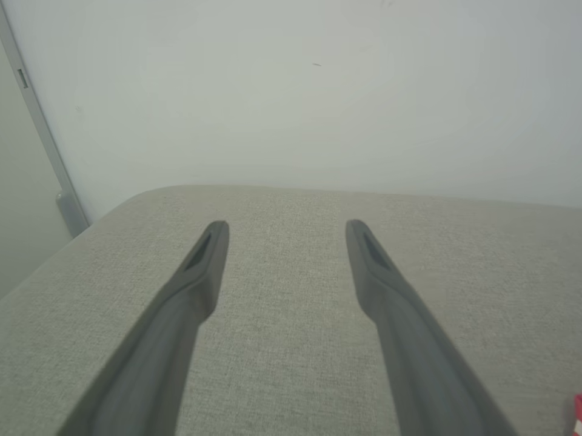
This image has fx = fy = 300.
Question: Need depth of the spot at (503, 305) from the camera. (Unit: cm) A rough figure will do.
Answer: 25 cm or so.

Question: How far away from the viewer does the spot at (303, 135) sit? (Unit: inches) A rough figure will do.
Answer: I'd say 23 in.

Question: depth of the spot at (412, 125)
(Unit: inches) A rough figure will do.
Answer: 21 in from the camera.

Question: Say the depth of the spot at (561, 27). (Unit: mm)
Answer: 415 mm, roughly.

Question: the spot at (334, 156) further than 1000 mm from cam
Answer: No

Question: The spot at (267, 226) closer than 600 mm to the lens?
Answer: Yes

